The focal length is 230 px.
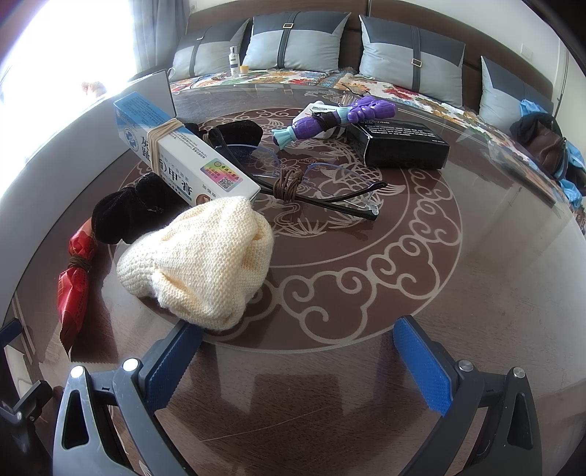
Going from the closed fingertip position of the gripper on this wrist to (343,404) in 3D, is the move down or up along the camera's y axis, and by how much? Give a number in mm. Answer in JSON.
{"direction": "down", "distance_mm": 37}

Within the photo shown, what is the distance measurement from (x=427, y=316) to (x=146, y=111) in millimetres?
225

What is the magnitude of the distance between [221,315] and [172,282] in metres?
0.03

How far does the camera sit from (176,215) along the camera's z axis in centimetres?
15.1

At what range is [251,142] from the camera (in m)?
0.20

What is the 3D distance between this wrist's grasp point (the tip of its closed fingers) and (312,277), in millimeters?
23

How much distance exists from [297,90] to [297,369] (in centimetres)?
47.4

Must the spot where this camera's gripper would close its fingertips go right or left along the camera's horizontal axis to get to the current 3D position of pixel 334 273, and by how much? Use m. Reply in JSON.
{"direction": "right", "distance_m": 0.022}

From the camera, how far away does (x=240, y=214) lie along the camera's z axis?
89 millimetres

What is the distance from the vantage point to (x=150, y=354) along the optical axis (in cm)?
6.9

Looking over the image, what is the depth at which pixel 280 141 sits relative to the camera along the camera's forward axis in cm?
19.9

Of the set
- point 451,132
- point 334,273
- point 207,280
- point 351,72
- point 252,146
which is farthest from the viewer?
point 351,72

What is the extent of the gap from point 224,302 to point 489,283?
180mm

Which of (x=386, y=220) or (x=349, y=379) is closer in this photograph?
(x=349, y=379)

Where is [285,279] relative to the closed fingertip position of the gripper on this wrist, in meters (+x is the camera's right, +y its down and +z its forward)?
(-0.007, -0.020, 0.000)

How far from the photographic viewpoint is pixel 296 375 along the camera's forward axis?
9.8 centimetres

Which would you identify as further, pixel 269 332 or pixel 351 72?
pixel 351 72

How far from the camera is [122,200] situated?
0.12m

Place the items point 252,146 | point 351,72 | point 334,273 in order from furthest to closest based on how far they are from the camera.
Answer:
1. point 351,72
2. point 252,146
3. point 334,273

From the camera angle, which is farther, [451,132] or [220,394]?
[451,132]

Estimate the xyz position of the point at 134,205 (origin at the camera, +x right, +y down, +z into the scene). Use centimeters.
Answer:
(-10.8, -3.0, 12.0)

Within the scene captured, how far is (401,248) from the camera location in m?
0.14

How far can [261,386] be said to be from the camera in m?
0.09

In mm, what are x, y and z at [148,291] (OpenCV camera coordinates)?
(-80, 22, 103)

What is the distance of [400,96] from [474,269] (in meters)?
0.85

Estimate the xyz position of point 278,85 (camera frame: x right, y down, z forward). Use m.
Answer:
(-0.040, -0.379, 0.413)

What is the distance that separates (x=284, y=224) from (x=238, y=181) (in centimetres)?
4.8
